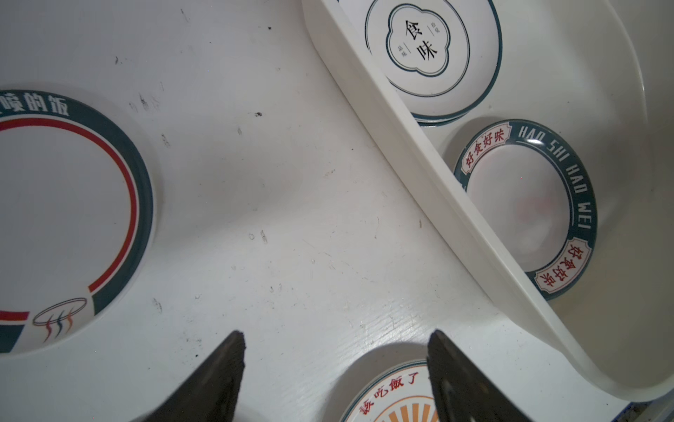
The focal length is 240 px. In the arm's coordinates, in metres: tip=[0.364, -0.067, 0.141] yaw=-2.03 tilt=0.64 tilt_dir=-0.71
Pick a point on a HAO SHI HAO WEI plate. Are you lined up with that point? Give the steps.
HAO SHI HAO WEI plate: at (76, 188)
Going straight down, the gripper lands at: (308, 286)
Gap right in the image: about -0.189 m
Gap up in the image: about 0.080 m
Image right, in the arm's axes = (cos(yaw), sin(yaw)) = (cos(-2.03), sin(-2.03)) = (-0.443, -0.896)
Image up, in the arm's axes = (-sin(yaw), cos(yaw)) = (0.896, -0.443)
Move = gap right * image right + gap up * image up = -0.189 * (-0.443, -0.896) + 0.080 * (0.896, -0.443) = (0.155, 0.134) m
New position = tip + move = (0.364, -0.067) + (0.155, 0.134) = (0.519, 0.067) m
Distance to move = sqrt(0.155^2 + 0.134^2) = 0.205 m
Lined up (within 0.02 m)? 0.205 >= 0.02, so no
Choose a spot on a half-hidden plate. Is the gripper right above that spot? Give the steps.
Half-hidden plate: at (431, 41)
Going straight down, the gripper lands at: (308, 286)
Gap right in the image: about 0.126 m
Gap up in the image: about 0.233 m
Image right, in the arm's axes = (cos(yaw), sin(yaw)) = (cos(-2.03), sin(-2.03)) = (-0.443, -0.896)
Image up, in the arm's axes = (-sin(yaw), cos(yaw)) = (0.896, -0.443)
Move = gap right * image right + gap up * image up = 0.126 * (-0.443, -0.896) + 0.233 * (0.896, -0.443) = (0.153, -0.216) m
New position = tip + move = (0.364, -0.067) + (0.153, -0.216) = (0.517, -0.283) m
Distance to move = sqrt(0.153^2 + (-0.216)^2) = 0.265 m
Lined up (within 0.02 m)? 0.265 >= 0.02, so no
